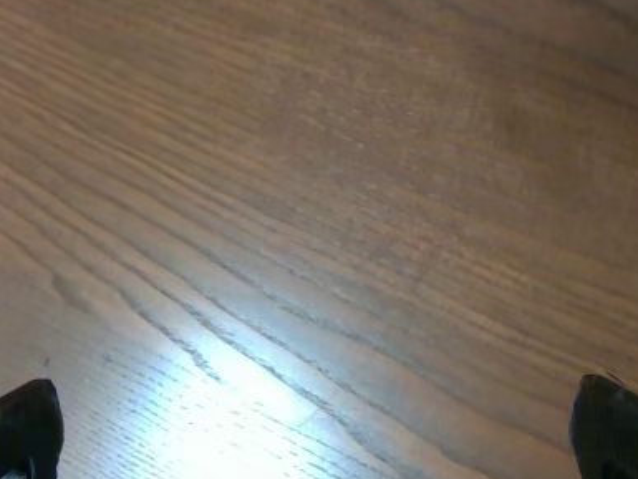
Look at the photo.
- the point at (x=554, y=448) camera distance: 24 cm
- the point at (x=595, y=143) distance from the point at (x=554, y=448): 14 cm
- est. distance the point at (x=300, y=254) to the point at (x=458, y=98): 10 cm
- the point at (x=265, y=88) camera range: 26 cm
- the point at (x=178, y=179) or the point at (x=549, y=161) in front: the point at (x=549, y=161)
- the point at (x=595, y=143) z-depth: 23 cm
